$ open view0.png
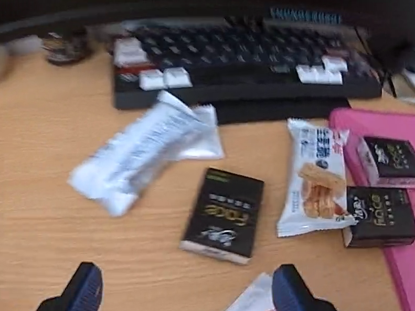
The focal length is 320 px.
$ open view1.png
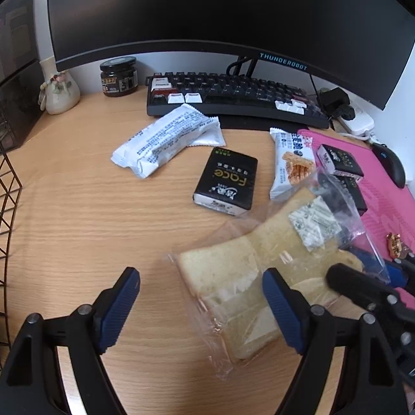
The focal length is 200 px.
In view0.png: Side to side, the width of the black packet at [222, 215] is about 4.5cm.
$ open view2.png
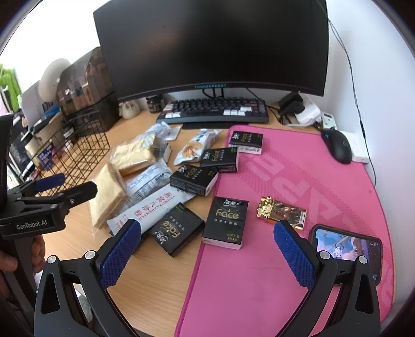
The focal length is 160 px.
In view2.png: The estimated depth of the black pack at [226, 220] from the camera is 18.8cm.
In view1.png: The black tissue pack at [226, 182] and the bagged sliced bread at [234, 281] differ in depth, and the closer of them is the bagged sliced bread.
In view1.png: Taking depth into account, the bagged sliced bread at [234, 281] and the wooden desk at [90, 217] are 13.0cm apart.
